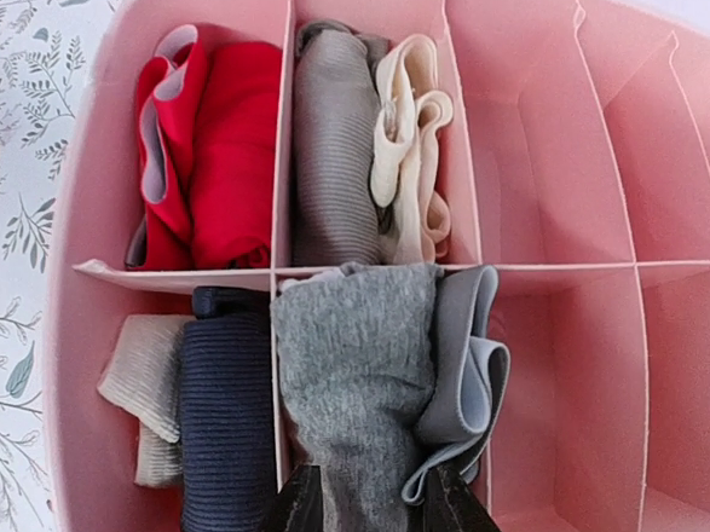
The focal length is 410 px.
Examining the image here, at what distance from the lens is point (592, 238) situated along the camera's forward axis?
142 mm

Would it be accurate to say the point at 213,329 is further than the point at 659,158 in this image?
No

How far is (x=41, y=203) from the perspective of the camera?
184mm

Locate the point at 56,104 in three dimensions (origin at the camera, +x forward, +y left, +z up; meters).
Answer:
(0.197, 0.187, 0.101)

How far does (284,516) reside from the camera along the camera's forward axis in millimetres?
68

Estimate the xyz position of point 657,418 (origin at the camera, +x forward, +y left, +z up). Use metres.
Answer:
(0.156, -0.149, -0.076)

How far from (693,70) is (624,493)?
0.198 metres

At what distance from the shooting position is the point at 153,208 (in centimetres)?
12.2

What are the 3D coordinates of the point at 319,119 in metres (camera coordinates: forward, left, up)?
(0.140, 0.013, 0.052)

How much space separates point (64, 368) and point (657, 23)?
26.0cm

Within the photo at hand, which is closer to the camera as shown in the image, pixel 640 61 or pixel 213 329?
pixel 213 329

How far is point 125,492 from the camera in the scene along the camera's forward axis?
0.356 ft

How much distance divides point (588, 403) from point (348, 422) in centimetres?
10.7

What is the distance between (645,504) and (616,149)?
0.184 metres

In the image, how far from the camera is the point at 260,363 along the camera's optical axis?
0.410 ft

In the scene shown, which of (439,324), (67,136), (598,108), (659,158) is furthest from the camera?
(67,136)

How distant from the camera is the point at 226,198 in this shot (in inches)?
5.21

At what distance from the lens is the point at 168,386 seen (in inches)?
4.76

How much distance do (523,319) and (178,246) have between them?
14.9cm

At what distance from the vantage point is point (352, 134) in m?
0.141

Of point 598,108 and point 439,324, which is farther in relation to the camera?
point 598,108

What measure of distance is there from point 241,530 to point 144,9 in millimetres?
182

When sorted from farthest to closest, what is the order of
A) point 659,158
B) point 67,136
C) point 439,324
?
point 67,136
point 659,158
point 439,324
